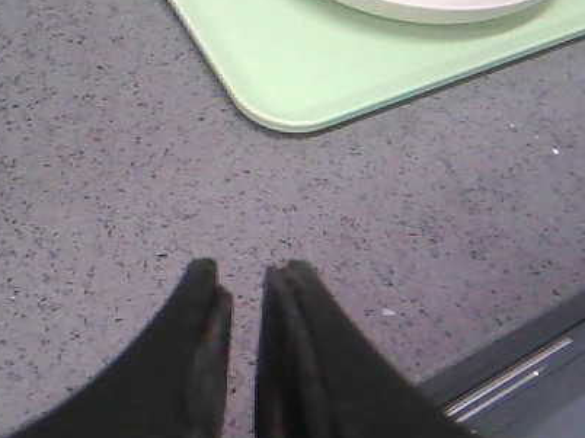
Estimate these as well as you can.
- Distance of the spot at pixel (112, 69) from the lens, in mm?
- Its depth is about 374 mm.
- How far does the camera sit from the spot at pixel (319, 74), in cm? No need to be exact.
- Depth: 39 cm.
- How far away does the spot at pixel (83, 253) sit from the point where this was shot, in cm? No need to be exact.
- The depth is 31 cm.
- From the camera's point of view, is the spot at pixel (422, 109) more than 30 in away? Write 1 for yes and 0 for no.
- 0
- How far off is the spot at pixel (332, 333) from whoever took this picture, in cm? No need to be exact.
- It's roughly 9 cm from the lens.
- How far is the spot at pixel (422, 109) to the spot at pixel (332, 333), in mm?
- Best guess: 312 mm.
